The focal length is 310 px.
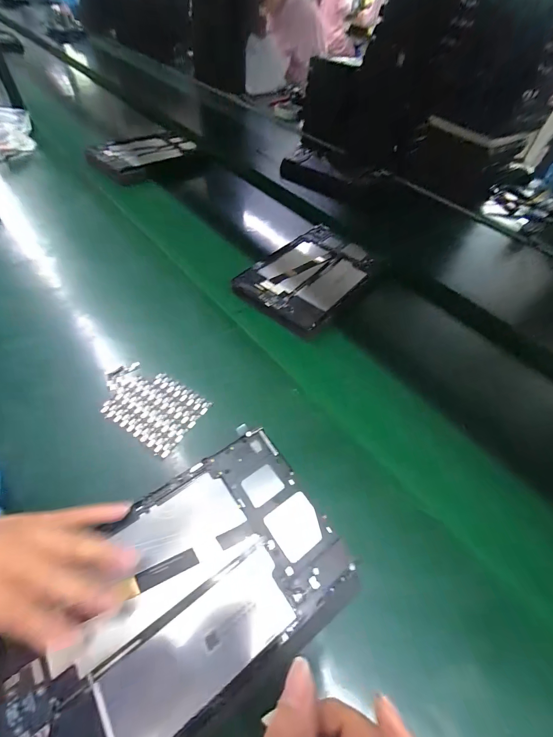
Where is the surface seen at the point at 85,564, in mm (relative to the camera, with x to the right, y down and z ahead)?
(-130, 134, 213)

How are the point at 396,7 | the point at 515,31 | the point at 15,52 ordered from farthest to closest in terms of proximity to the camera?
the point at 15,52 → the point at 396,7 → the point at 515,31

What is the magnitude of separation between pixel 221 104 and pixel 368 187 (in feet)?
2.13

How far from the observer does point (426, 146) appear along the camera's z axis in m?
0.71

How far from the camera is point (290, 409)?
0.36m

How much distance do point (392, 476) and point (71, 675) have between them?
0.29 m

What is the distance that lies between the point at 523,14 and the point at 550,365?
0.67 m

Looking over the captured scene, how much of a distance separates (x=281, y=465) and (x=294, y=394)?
3.88 inches

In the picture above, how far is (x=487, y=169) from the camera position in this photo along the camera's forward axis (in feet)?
2.41

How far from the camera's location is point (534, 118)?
65.8 centimetres

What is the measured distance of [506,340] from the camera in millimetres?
509

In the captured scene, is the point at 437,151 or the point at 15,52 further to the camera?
the point at 15,52

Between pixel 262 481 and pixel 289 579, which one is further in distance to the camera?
pixel 262 481

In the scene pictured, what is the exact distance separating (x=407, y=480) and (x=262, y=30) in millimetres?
1420

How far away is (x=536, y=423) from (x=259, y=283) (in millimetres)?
476

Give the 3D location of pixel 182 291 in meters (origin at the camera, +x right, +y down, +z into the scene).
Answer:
(-0.145, -0.118, 0.479)

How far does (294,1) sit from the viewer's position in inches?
48.48

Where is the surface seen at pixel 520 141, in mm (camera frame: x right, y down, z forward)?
(541, -503, 689)

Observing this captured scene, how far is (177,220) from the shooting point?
583 mm

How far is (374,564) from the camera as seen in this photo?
0.28m

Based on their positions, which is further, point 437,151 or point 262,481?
point 437,151

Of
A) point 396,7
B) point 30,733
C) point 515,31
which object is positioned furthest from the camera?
point 396,7

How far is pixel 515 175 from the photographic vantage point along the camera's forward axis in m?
0.83
